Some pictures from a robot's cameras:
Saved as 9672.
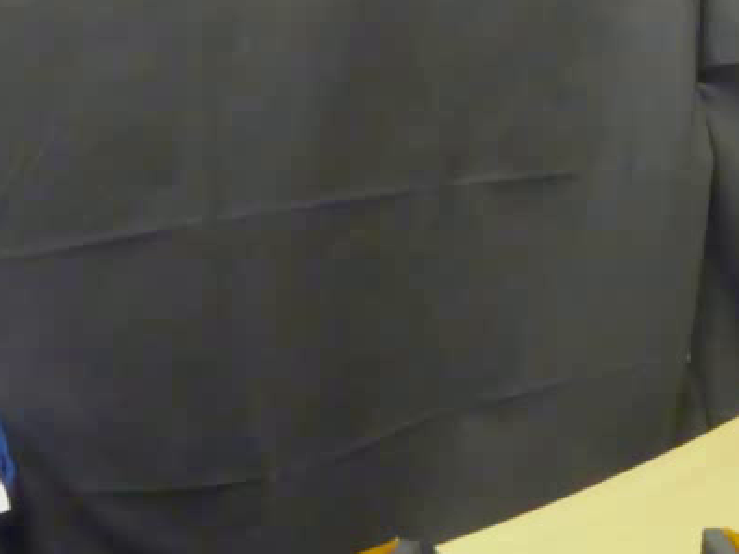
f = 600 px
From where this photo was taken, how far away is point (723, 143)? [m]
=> 0.953 m.
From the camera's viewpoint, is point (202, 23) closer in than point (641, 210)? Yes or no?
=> Yes.
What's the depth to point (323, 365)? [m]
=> 0.799 m.
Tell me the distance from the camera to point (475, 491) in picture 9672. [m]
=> 0.888 m.
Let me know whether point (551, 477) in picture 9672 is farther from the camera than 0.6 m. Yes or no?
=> Yes.
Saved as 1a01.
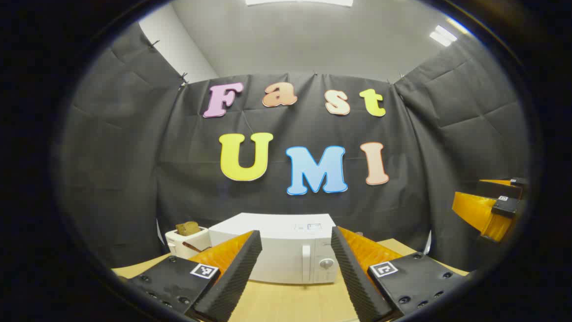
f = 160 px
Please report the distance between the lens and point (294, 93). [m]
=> 1.153 m.
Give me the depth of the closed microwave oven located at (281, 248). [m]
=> 0.415 m.
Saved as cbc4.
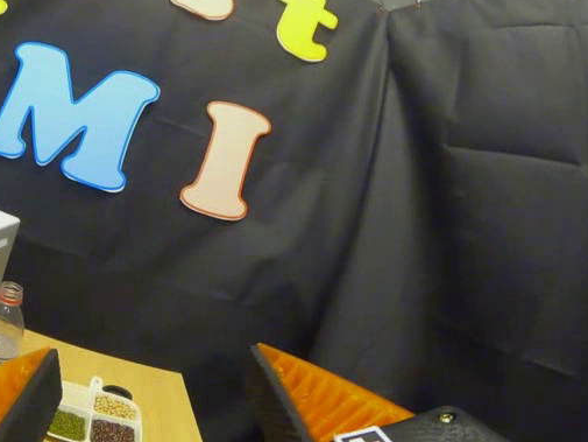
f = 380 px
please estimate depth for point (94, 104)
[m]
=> 0.677 m.
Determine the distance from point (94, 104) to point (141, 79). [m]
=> 0.123 m.
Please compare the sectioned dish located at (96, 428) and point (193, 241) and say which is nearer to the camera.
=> The sectioned dish located at (96, 428).
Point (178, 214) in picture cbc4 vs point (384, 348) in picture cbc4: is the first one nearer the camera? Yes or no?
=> No.
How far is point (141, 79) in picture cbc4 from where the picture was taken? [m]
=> 0.721 m.
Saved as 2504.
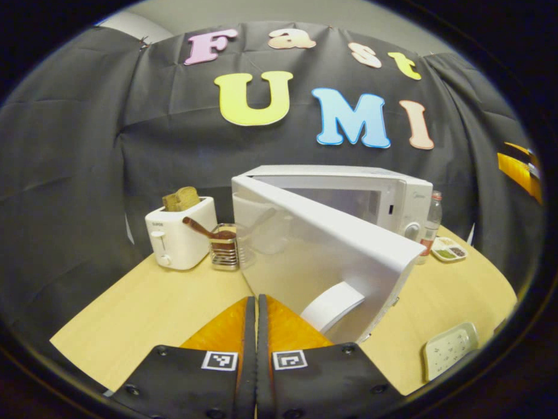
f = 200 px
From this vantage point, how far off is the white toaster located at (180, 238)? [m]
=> 0.442 m.
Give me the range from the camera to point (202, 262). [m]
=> 0.517 m.
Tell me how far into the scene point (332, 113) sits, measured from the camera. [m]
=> 0.742 m.
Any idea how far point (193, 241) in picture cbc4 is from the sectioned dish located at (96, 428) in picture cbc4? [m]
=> 0.495 m.
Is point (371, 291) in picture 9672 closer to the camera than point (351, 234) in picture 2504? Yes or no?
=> No.
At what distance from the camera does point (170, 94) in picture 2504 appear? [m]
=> 0.654 m.
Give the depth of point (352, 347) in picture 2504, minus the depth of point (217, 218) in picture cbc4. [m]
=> -0.763 m.
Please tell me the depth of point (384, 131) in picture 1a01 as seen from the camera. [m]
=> 1.010 m.
